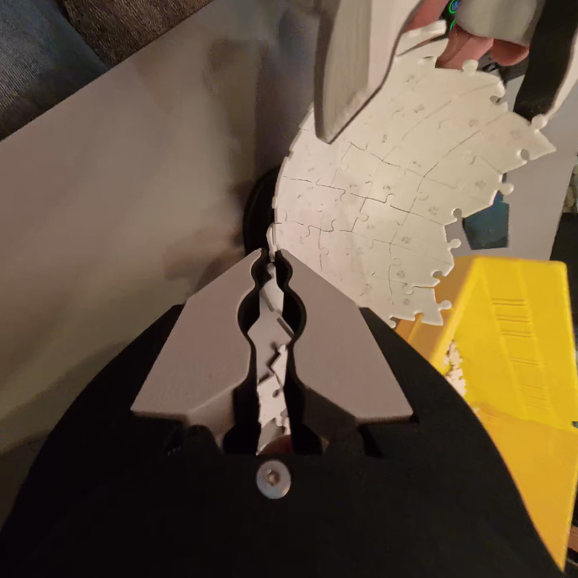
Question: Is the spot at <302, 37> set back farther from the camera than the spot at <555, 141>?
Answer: Nope.

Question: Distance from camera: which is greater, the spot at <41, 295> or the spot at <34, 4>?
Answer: The spot at <34, 4>.

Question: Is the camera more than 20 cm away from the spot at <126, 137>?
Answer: Nope.

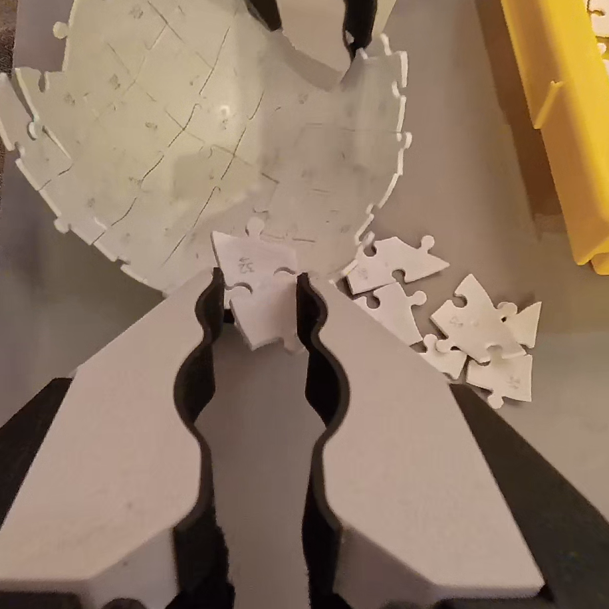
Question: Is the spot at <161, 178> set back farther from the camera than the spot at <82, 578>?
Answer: Yep.

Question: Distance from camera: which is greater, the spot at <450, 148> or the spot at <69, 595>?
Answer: The spot at <450, 148>.

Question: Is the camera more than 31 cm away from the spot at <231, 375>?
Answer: Nope.

